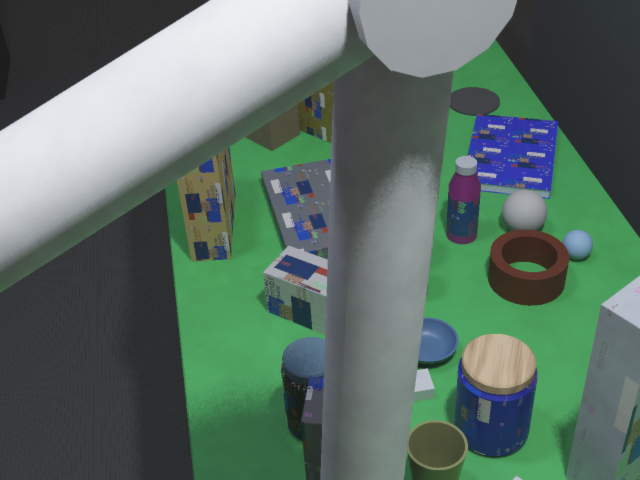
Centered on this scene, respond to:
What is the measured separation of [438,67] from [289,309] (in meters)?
0.771

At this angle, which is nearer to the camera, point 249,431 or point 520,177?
point 249,431

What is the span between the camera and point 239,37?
0.471 metres

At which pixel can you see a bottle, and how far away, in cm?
[463,202], 131.5 cm

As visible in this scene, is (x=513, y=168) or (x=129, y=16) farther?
(x=129, y=16)

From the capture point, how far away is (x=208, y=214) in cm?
130.8

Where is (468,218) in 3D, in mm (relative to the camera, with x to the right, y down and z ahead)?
(216, -31, 1334)

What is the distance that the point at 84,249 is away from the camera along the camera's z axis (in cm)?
258.1

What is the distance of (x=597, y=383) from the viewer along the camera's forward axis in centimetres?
92.5

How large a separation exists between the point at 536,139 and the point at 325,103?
0.358m

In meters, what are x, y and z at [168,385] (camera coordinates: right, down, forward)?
(-0.359, 0.345, 2.176)

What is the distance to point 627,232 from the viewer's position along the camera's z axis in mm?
1368

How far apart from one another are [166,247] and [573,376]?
1606mm

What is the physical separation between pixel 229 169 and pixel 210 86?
37.18 inches

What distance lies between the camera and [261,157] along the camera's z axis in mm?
1565

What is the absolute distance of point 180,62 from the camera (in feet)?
1.544

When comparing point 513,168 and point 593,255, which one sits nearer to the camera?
point 593,255

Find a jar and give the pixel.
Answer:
(495,394)

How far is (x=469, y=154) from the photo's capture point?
1.514 meters
